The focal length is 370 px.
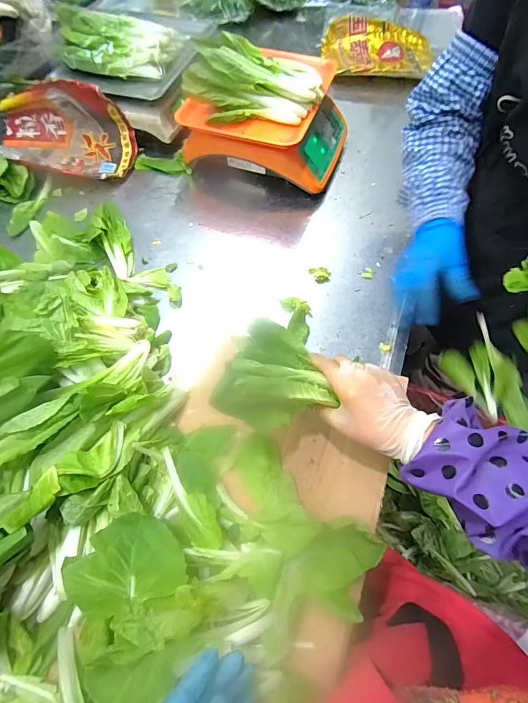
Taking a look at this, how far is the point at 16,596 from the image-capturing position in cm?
37.4

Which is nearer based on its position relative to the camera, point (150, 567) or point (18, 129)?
point (150, 567)

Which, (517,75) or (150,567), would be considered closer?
(150,567)

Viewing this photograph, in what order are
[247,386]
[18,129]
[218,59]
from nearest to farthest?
[247,386] < [218,59] < [18,129]

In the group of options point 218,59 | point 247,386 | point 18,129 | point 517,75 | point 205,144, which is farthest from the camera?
point 18,129

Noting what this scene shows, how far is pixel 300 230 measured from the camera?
679mm

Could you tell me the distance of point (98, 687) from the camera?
34.6 centimetres

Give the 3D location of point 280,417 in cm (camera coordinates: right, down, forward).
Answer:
(1.7, 7.0, 39.2)

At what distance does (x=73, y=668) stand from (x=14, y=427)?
241mm

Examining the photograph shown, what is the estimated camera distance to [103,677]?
351mm

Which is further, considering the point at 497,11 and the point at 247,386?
the point at 497,11

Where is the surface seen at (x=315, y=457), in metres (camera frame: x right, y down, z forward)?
(0.066, 0.136, 0.471)

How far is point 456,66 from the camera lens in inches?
19.84

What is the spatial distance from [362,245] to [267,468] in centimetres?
42.7

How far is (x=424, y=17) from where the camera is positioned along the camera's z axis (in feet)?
3.648

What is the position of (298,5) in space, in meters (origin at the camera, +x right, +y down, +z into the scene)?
(0.099, -0.983, 1.051)

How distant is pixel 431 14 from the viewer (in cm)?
109.5

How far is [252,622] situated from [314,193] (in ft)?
2.182

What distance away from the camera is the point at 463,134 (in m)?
0.538

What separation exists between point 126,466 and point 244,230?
456 mm

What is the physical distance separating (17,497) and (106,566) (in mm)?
113

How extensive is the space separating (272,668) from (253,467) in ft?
0.646

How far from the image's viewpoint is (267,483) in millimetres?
457
